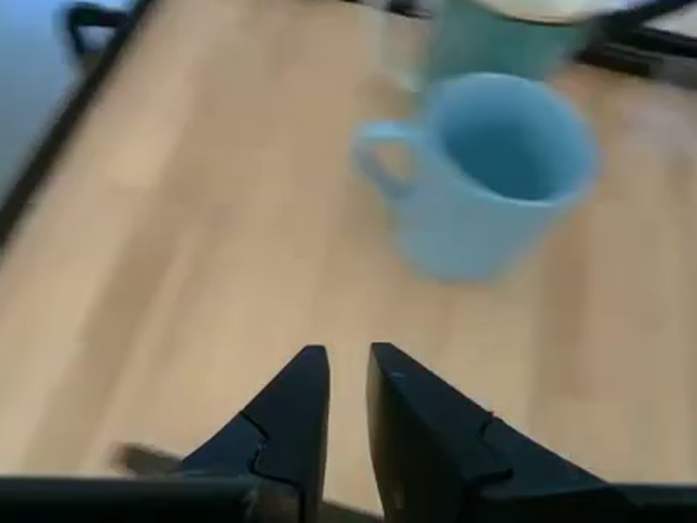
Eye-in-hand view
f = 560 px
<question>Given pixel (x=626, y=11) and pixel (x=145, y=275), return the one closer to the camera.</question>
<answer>pixel (x=145, y=275)</answer>
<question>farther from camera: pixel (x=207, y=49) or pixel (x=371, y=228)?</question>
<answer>pixel (x=207, y=49)</answer>
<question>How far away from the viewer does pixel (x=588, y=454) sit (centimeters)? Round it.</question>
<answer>47</answer>
